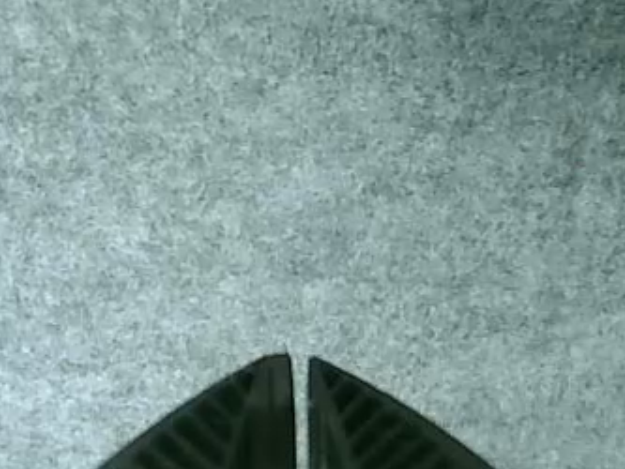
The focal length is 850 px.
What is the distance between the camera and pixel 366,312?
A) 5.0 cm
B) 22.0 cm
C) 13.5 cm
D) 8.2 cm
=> B
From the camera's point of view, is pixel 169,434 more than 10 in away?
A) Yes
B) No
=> B
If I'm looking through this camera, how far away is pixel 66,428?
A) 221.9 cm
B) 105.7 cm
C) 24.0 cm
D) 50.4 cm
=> C
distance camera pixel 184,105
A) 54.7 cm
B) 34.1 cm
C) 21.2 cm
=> C
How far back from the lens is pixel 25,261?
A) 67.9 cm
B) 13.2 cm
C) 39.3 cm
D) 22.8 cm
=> D
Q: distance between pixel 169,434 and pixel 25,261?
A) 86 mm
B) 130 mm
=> B
